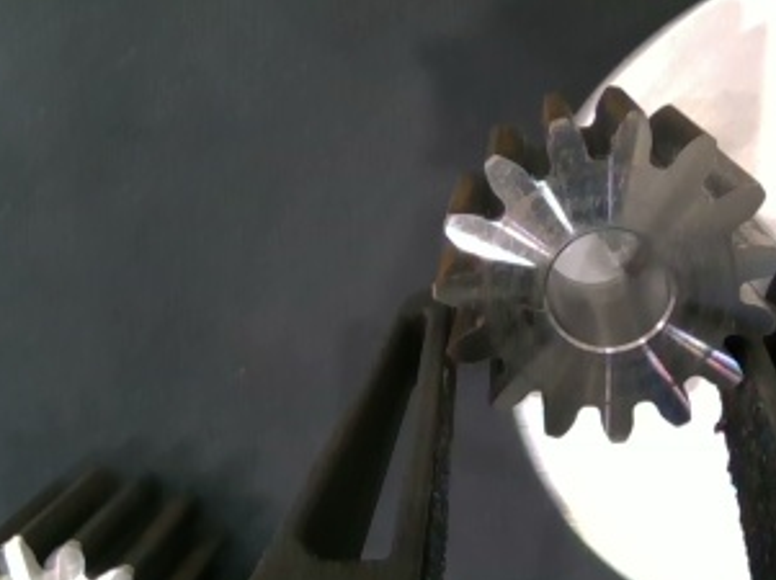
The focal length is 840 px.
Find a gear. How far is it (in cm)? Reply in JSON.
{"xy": [607, 295], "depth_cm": 10.4}
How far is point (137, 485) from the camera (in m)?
0.175
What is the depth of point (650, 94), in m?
0.145
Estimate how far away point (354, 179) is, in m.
0.158
